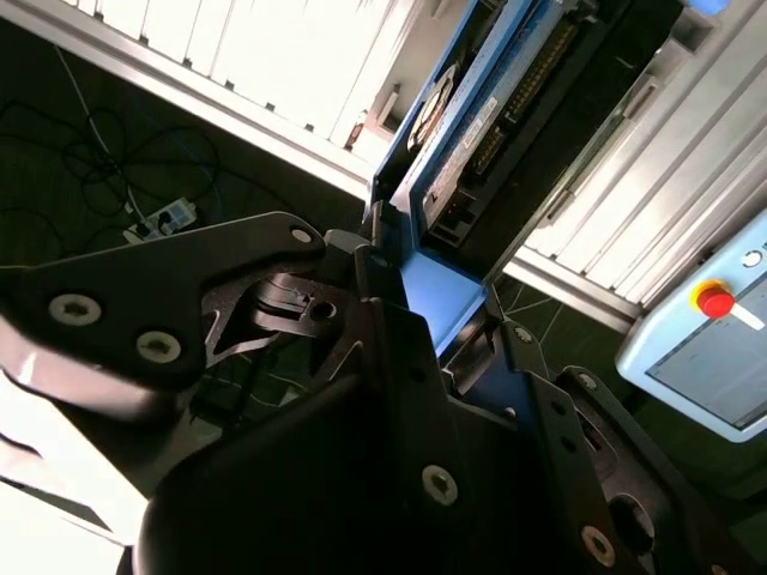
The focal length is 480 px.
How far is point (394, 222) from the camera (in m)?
0.150
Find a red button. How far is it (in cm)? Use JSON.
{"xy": [714, 302], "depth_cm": 45.0}
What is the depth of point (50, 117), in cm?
125.8
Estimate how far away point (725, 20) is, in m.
0.381
